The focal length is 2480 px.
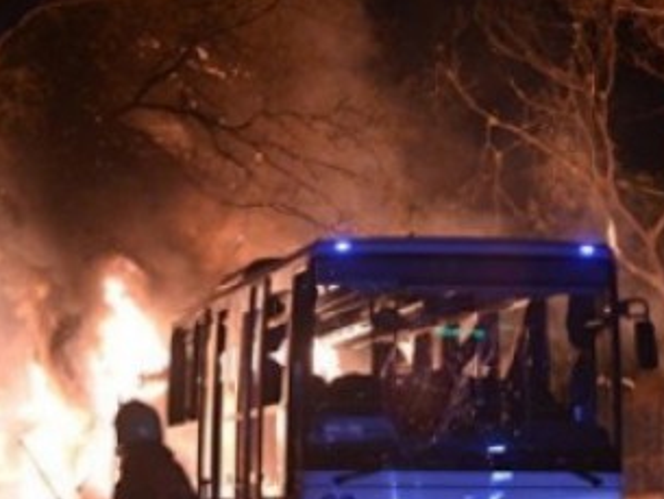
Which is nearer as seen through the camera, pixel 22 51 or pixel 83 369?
pixel 22 51

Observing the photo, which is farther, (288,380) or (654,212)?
(654,212)

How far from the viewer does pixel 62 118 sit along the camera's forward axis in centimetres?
3346

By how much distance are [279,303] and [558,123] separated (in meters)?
16.9

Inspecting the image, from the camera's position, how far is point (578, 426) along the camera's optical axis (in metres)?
20.2

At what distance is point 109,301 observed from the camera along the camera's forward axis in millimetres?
40569

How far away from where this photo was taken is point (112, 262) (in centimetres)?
4025

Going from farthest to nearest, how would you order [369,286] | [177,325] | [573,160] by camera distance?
1. [573,160]
2. [177,325]
3. [369,286]

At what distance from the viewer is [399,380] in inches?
805

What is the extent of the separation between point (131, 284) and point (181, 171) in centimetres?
313

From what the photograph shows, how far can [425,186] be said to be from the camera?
3848 cm

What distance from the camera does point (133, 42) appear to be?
3056cm

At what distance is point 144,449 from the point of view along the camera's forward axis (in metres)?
14.4

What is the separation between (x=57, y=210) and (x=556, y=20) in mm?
8546

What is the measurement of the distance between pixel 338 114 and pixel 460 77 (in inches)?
195

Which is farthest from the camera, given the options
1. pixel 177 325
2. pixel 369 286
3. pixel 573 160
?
pixel 573 160

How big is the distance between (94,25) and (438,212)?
10.0 metres

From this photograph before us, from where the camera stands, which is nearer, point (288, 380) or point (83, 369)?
point (288, 380)

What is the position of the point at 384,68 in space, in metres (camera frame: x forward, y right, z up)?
(38.02, 0.80, 2.76)

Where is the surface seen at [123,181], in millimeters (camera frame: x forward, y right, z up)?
(38600, -3248, 1049)

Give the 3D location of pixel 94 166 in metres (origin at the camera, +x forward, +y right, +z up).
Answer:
(37.35, -3.57, 1.24)

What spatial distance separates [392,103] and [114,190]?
181 inches

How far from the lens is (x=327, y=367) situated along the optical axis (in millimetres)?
20388
